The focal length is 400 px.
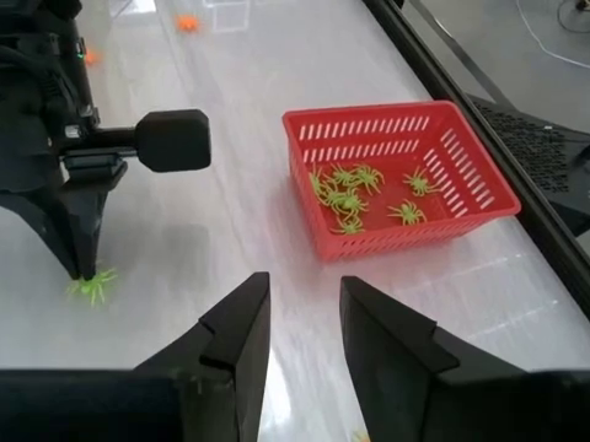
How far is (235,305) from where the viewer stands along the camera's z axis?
0.082 m

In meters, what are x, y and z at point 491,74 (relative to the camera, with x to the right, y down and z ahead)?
(0.958, -0.721, 1.991)

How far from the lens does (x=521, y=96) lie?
1.937 m

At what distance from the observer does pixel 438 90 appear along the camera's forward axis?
1.411 feet

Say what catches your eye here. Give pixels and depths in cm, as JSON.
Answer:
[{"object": "red basket", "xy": [401, 172], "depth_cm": 36.2}, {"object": "spider", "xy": [95, 289], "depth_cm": 25.8}]

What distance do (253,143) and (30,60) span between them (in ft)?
0.668

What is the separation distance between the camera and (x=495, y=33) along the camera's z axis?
2215 millimetres

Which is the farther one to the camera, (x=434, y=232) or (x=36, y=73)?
(x=434, y=232)

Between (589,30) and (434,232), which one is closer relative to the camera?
(434,232)

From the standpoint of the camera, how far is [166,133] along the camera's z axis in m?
0.209

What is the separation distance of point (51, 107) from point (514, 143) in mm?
873

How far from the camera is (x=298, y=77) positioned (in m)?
0.417

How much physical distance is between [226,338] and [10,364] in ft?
0.755

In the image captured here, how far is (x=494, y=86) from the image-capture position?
1944 mm

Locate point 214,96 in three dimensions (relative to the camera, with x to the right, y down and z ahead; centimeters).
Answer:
(-7.8, -12.0, 38.0)

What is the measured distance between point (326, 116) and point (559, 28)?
272.5 cm

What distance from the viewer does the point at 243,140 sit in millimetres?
357

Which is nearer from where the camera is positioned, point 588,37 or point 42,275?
point 42,275
